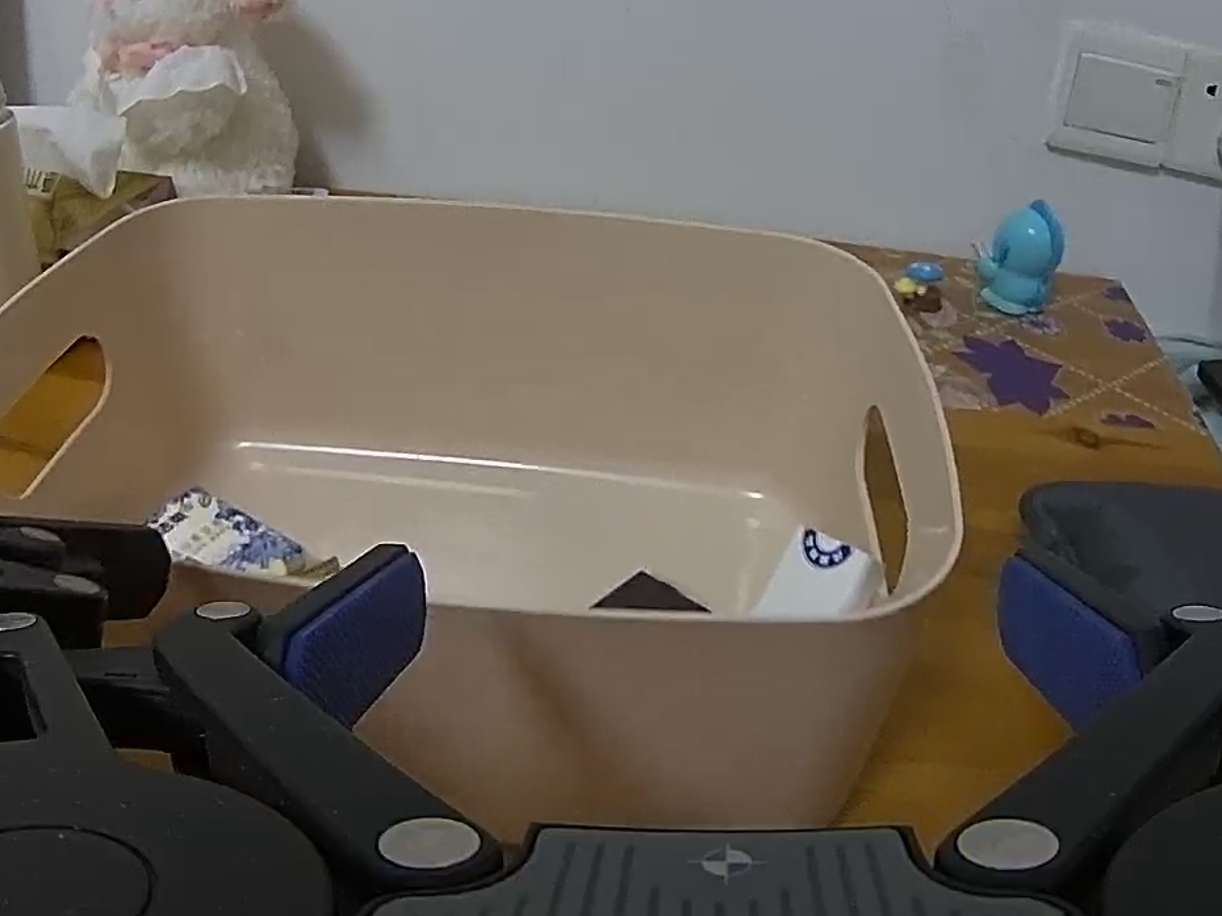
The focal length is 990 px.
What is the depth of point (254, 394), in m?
0.396
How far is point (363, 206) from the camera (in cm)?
36.4
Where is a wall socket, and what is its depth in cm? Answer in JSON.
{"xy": [1142, 99], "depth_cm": 61.5}
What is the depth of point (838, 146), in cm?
65.2
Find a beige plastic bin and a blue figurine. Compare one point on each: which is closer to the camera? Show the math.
Beige plastic bin: at (551, 402), depth ≈ 40.2 cm
Blue figurine: at (1018, 266), depth ≈ 59.1 cm
Comparison: 40.2 < 59.1
Closer to the camera: beige plastic bin
